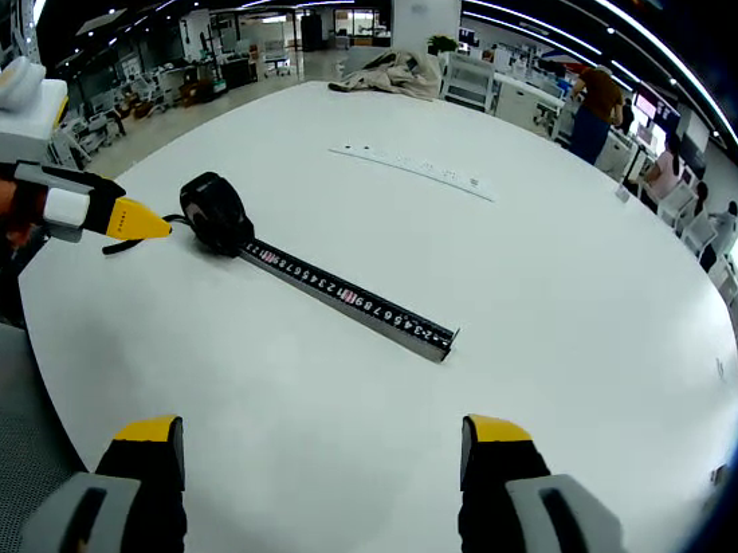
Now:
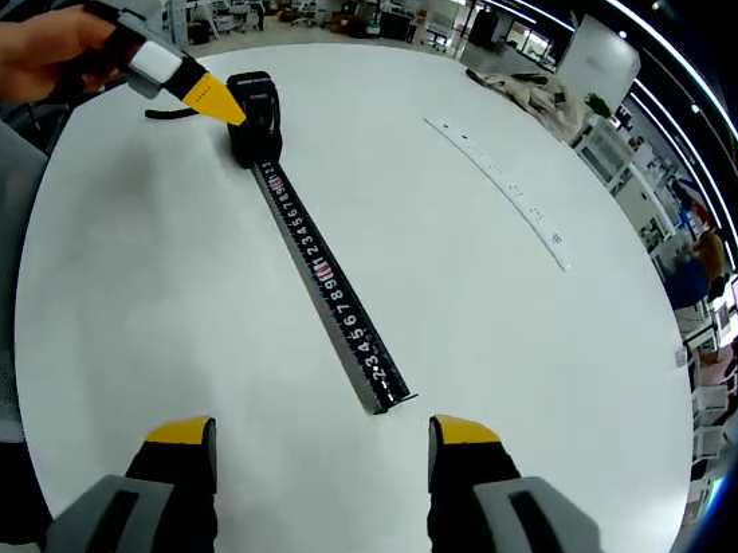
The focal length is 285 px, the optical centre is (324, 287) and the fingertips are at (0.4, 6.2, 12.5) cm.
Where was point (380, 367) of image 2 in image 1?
[425, 330]
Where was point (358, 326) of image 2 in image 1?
[396, 315]
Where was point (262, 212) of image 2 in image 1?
[273, 283]
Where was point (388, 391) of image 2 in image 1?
[441, 341]
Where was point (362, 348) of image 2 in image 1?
[407, 326]
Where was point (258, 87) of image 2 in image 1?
[215, 188]
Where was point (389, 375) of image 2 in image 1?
[434, 330]
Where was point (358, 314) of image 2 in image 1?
[391, 308]
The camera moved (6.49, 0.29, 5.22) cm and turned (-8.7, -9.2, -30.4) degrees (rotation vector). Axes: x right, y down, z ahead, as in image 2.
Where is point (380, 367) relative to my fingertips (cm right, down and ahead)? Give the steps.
Same point in image 1: (425, 330)
Lens distortion: small
Corrected for the turn = (425, 330) rotated by (8.7, 9.2, 30.4) degrees = (448, 349)
Disparity in x = 448 - 380 = 68 px
Pixels from centre = 448 - 324 = 124 px
Depth = (focal length * move right - pixels from centre * move ahead) / disparity = (285 * 6.49 - 124 * 5.22) / 68 = (1849.65 - 647.28) / 68 = 1202.37 / 68 = 17.7 cm
Right of the camera ≈ 3.6 cm
Down from the camera ≈ 5.2 cm
From the fingertips = (right, down, depth) - fingertips = (3.6, 5.2, 17.7) - (0.4, 6.2, 12.5) = (3.2, -1.0, 5.2) cm
Is that point where the fingertips would close? no
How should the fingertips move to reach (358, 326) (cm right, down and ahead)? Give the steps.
Same point in image 1: (396, 315)
Lens distortion: small
Corrected for the turn = (396, 315) rotated by (8.7, 9.2, 30.4) degrees = (430, 320)
Disparity in x = 430 - 358 = 72 px
Pixels from centre = 430 - 324 = 106 px
Depth = (focal length * move right - pixels from centre * move ahead) / disparity = (285 * 6.49 - 106 * 5.22) / 72 = (1849.65 - 553.32) / 72 = 1296.33 / 72 = 18.0 cm
Right of the camera = (x - centre x) * depth / focal length = (358 - 324) * 18.0 / 285 = 2.1 cm
Down from the camera = (y - centre y) * depth / focal length = (326 - 287) * 18.0 / 285 = 2.5 cm
From the fingertips = (right, down, depth) - fingertips = (2.1, 2.5, 18.0) - (0.4, 6.2, 12.5) = (1.7, -3.7, 5.5) cm
Is that point where the fingertips would close? no
